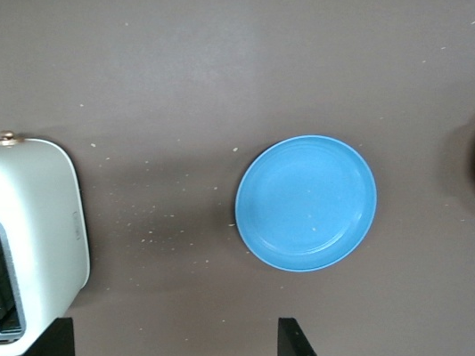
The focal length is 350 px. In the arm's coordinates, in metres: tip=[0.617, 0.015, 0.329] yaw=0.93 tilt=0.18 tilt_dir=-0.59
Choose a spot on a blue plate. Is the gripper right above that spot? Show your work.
Blue plate: pixel (305, 203)
Going straight down, the gripper lands at: (188, 173)
Gap right in the picture ≈ 0.167 m
Gap up in the picture ≈ -0.047 m
Picture right, in the arm's axes = (cos(yaw), sin(yaw)) = (cos(0.93), sin(0.93)) = (0.598, 0.802)
Picture up, in the arm's axes = (-sin(yaw), cos(yaw)) = (-0.802, 0.598)
Move = gap right · picture right + gap up · picture up = 0.167 · (0.598, 0.802) + (-0.047) · (-0.802, 0.598) = (0.138, 0.106) m
New position = tip + move = (0.617, 0.015) + (0.138, 0.106) = (0.755, 0.121) m
Distance to move = √(0.138² + 0.106²) = 0.174 m
Lined up (within 0.02 m)? 0.174 ≥ 0.02, so no
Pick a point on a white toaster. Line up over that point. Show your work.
White toaster: pixel (41, 217)
Going straight down, the gripper lands at: (188, 173)
Gap right in the picture ≈ -0.158 m
Gap up in the picture ≈ -0.017 m
Picture right, in the arm's axes = (cos(yaw), sin(yaw)) = (cos(0.93), sin(0.93)) = (0.598, 0.802)
Picture up, in the arm's axes = (-sin(yaw), cos(yaw)) = (-0.802, 0.598)
Move = gap right · picture right + gap up · picture up = -0.158 · (0.598, 0.802) + (-0.017) · (-0.802, 0.598) = (-0.081, -0.137) m
New position = tip + move = (0.617, 0.015) + (-0.081, -0.137) = (0.536, -0.122) m
Distance to move = √((-0.081)² + (-0.137)²) = 0.159 m
Already lined up (within 0.02 m)? 0.159 ≥ 0.02, so no
